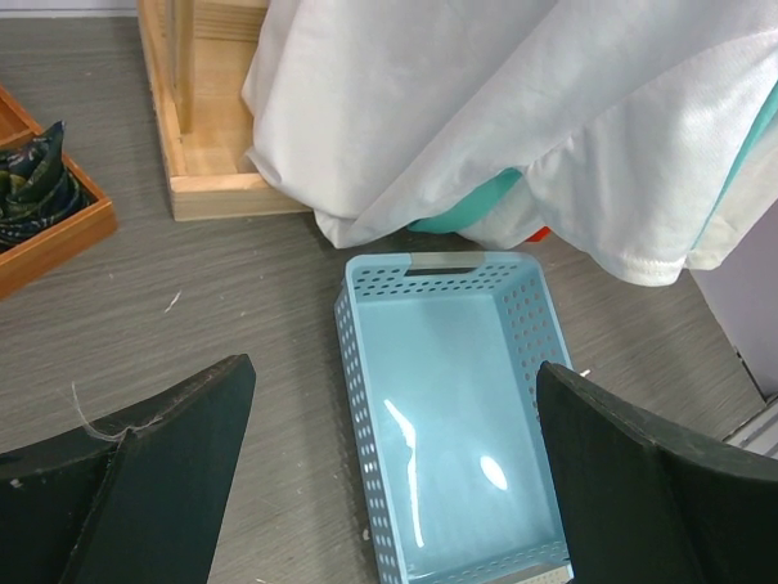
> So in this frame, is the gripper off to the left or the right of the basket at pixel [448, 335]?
left
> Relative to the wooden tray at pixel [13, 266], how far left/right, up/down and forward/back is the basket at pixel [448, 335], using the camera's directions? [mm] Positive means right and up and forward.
348, -60, 159
